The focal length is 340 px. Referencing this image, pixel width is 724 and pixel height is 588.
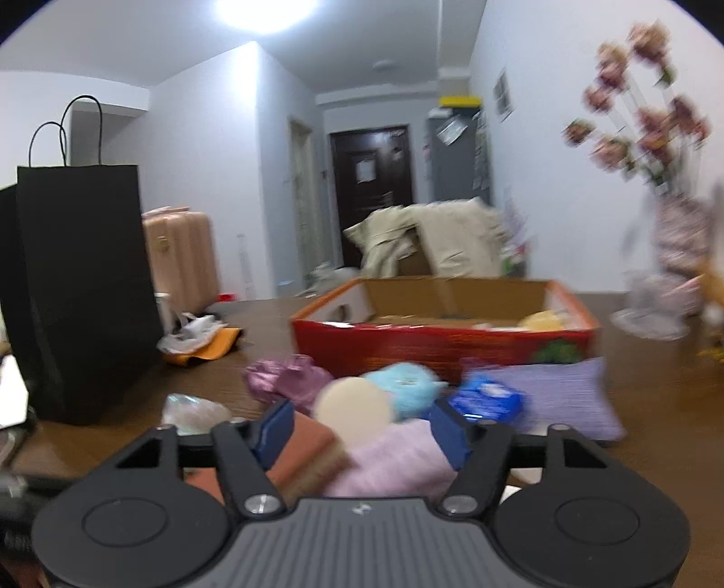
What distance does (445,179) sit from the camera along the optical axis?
281.7 centimetres

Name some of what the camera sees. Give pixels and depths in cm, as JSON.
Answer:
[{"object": "red box", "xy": [444, 344], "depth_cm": 32.8}, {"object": "lilac cloth", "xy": [398, 462], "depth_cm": 19.6}, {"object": "blue packet", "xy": [489, 398], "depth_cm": 25.2}, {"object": "black paper bag", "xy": [82, 290], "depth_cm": 32.4}, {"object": "blue fluffy ball", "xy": [405, 385], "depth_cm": 29.2}, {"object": "cream puff", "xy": [353, 410], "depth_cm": 24.2}]

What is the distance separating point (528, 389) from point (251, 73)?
3303 millimetres

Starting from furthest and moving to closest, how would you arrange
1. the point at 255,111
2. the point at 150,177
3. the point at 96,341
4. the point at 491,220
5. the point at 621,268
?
1. the point at 150,177
2. the point at 255,111
3. the point at 491,220
4. the point at 621,268
5. the point at 96,341

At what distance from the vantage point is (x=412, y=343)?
1.115 feet

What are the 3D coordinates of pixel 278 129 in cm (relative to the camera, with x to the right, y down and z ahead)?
(-87.1, -200.5, 292.5)

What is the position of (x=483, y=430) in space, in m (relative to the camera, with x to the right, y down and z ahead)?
(0.035, 0.030, 0.091)

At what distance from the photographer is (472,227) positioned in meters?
1.12

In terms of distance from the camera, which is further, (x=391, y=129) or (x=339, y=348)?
(x=391, y=129)

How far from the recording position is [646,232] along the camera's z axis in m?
0.66

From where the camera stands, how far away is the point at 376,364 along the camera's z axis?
36.6cm

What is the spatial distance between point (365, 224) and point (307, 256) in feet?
9.21

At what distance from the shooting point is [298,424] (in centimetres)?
19.9

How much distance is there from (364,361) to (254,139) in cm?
287.8

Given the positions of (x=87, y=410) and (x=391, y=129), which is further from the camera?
(x=391, y=129)

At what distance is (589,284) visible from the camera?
1.08 metres

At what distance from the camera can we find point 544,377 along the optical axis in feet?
0.88

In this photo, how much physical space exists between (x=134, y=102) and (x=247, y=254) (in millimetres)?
2239
